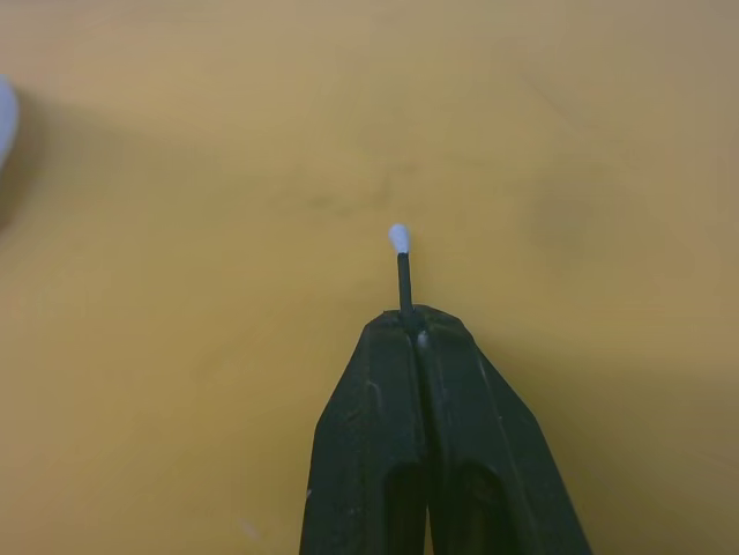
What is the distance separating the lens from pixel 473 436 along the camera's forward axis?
2.40 inches

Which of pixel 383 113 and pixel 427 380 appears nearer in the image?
pixel 427 380

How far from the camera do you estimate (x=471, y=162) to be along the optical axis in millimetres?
142

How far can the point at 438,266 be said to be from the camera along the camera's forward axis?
0.120 meters

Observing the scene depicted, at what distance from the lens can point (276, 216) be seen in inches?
5.30

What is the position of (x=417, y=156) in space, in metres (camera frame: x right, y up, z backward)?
(0.015, 0.037, -0.145)

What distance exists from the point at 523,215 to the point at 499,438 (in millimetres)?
82

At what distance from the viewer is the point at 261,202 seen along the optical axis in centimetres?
13.8

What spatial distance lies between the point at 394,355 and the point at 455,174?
0.268 feet

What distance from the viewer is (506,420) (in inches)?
2.53

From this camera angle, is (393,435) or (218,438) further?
(218,438)

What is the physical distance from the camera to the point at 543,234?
12.4 centimetres

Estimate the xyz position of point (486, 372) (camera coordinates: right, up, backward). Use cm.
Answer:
(1.8, -1.6, -7.2)

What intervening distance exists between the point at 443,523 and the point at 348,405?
0.021 metres

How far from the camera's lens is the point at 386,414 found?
64mm

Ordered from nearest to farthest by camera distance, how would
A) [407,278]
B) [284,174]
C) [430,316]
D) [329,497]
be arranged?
[329,497] → [430,316] → [407,278] → [284,174]
